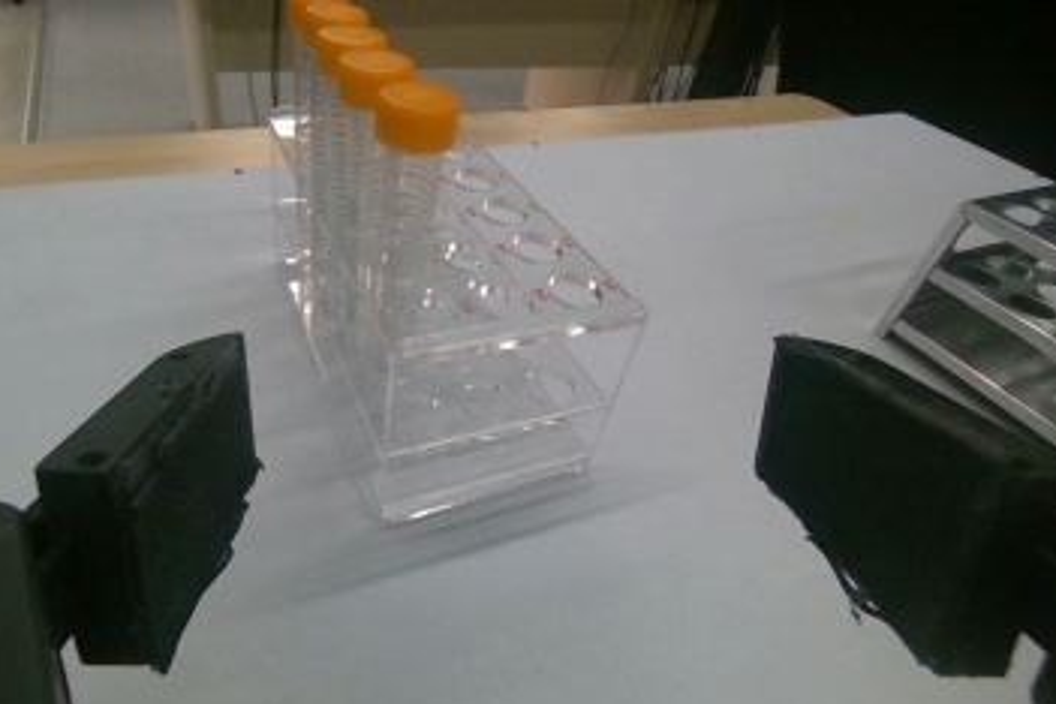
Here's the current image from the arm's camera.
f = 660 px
Prompt: Which way should someone move the orange-capped tube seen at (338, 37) so it appears centred left-to-right in the photo, with the camera unchanged?
Options: right | left
Response: right

Prompt: Is the orange cap seen at (419, 106) small enough across to fit between gripper fingers set to 0.0087 meters?
Options: Yes | No
Response: No

Prompt: In camera-relative terms, what left/right, up/down and forward/back movement carries the orange cap seen at (419, 106) to the position of the orange-capped tube seen at (338, 37)?
Options: right: 0.025 meters, down: 0.033 meters, forward: 0.032 meters | left: 0.025 meters, down: 0.033 meters, forward: 0.032 meters | left: 0.025 meters, up: 0.033 meters, forward: 0.032 meters | right: 0.025 meters, up: 0.033 meters, forward: 0.032 meters
Response: left: 0.025 meters, up: 0.033 meters, forward: 0.032 meters

